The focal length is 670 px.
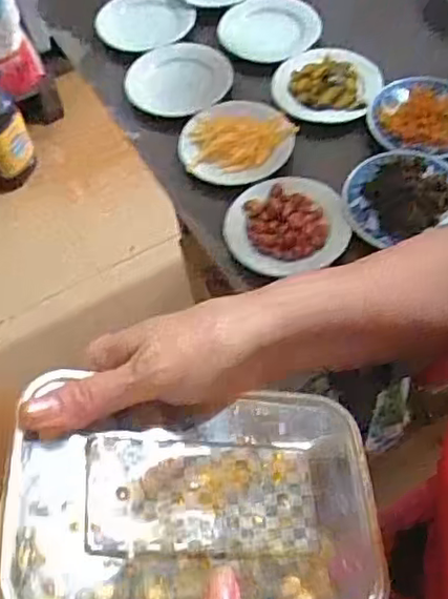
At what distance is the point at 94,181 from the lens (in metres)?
1.76

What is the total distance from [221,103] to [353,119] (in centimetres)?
14.7

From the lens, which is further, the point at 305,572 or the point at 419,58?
the point at 419,58

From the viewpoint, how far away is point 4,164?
5.414 ft

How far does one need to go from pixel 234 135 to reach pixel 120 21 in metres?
0.24

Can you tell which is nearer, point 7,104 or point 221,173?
point 221,173

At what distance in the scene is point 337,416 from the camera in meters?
0.34

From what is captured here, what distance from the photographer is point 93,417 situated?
0.30 m

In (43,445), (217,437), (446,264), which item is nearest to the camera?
(43,445)

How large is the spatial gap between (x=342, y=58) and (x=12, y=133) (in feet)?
3.35

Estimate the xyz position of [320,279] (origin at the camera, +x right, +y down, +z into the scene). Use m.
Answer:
(0.053, -0.011, 0.367)

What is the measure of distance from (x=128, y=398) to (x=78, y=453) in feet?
0.10

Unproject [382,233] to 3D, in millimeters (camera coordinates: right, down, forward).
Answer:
(158, -65, 668)

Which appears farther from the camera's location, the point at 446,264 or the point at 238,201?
the point at 238,201

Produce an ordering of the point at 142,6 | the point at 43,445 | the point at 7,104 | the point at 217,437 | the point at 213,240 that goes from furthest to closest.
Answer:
the point at 7,104, the point at 142,6, the point at 213,240, the point at 217,437, the point at 43,445

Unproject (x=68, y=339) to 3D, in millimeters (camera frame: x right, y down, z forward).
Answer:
(-357, 94, 1567)

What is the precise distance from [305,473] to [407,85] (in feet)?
1.85

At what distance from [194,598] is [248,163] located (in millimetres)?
534

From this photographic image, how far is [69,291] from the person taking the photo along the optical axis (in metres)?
1.55

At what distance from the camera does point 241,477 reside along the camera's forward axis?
311 millimetres

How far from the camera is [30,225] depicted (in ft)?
5.63

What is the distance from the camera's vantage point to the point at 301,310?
0.34 meters

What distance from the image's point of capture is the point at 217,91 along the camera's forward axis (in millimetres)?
833
